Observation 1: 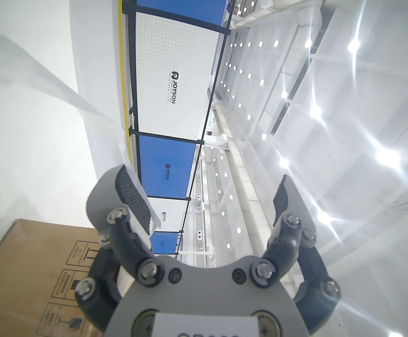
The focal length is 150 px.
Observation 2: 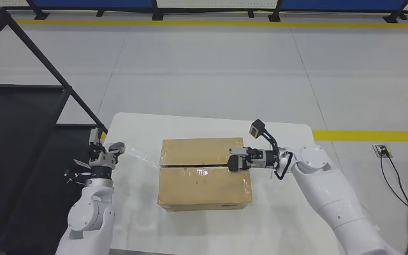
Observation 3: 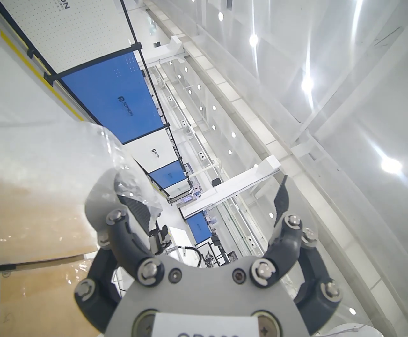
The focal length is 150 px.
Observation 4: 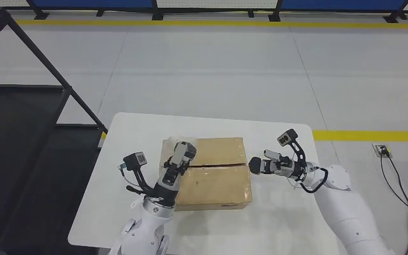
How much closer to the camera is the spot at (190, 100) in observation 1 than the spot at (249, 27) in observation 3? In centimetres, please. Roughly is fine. 391 centimeters
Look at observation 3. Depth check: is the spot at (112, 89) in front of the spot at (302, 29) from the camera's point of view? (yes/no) Yes
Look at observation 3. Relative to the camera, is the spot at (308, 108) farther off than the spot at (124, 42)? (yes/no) Yes
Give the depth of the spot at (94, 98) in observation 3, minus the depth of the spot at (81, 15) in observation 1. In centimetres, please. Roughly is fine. 105 centimeters
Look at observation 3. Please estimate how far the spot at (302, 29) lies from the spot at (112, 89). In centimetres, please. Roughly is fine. ~627 centimeters
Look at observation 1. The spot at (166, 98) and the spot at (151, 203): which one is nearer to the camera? The spot at (166, 98)
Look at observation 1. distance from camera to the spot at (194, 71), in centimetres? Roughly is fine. ~191 centimeters
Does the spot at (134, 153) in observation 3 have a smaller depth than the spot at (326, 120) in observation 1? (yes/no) Yes
